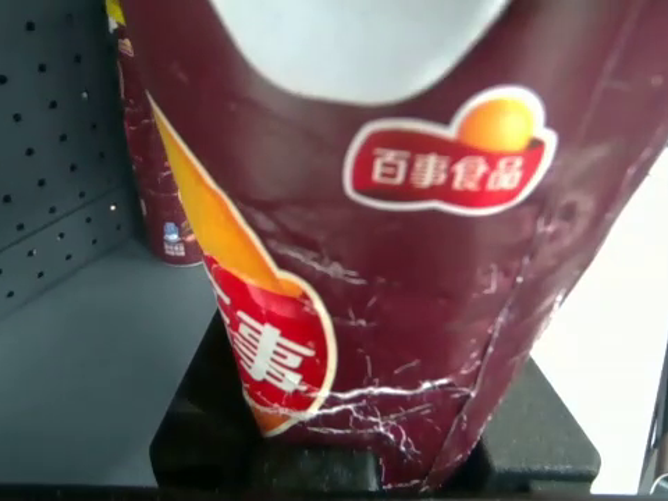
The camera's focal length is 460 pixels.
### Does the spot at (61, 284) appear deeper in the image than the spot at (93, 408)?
Yes.

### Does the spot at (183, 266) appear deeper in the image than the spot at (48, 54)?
Yes.

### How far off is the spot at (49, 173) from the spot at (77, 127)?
Approximately 1.5 inches.

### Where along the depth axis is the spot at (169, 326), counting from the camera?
Approximately 13.6 inches.

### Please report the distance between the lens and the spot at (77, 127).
Approximately 12.4 inches.

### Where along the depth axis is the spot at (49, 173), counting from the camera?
Approximately 12.3 inches.

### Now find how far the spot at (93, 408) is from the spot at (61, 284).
Approximately 4.6 inches.

